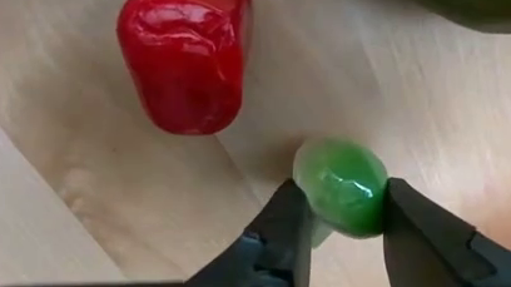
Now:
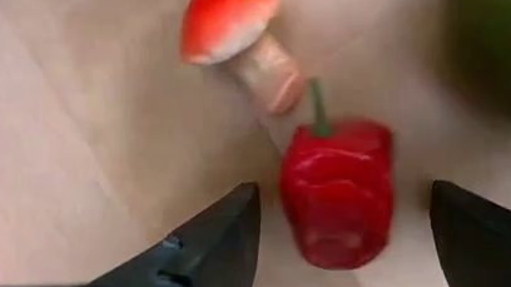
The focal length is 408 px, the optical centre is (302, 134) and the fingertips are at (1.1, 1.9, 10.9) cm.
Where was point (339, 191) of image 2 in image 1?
[182, 42]
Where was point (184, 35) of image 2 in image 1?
out of view
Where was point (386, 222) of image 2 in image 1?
[238, 91]
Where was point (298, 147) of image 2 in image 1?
out of view
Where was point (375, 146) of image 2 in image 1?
[229, 6]
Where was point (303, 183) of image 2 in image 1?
[143, 31]
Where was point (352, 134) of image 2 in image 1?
out of view
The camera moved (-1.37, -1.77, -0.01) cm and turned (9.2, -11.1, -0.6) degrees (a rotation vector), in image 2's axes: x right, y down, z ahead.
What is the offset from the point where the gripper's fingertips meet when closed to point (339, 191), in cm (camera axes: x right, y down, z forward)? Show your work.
In image 1: (182, 42)
Lens distortion: small
Corrected for the turn = (182, 42) rotated by (-9.2, 11.1, 0.6) degrees = (267, 110)
Disparity in y = 110 - 191 = -81 px
Pixels from centre = 110 - 134 = -24 px
Depth = (focal length · move down - pixels from centre · move ahead) / disparity = (408 · (-1.77) - (-24) · (-0.01)) / (-81) = (-722.16 - 0.24) / (-81) = -722.4 / (-81) = 8.9 cm
Right of the camera = (x - centre x) · depth / focal length = (339 - 302) · 8.9 / 408 = 0.8 cm
Down from the camera = (y - centre y) · depth / focal length = (191 - 134) · 8.9 / 408 = 1.2 cm
From the fingertips = (right, down, depth) - fingertips = (0.8, 1.2, 8.9) - (1.1, 1.9, 10.9) = (-0.3, -0.7, -2.0) cm
Between the fingers? maybe
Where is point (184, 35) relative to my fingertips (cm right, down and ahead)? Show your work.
In image 1: out of view, so can't triangulate
Depth by eye ≈ 9.5 cm
Right of the camera = (x - centre x) · depth / focal length = (184 - 302) · 9.5 / 408 = -2.7 cm
Down from the camera = (y - centre y) · depth / focal length = (35 - 134) · 9.5 / 408 = -2.3 cm
From the fingertips = (right, down, depth) - fingertips = (-2.7, -2.3, 9.5) - (1.1, 1.9, 10.9) = (-3.8, -4.2, -1.4) cm
Between the fingers? no
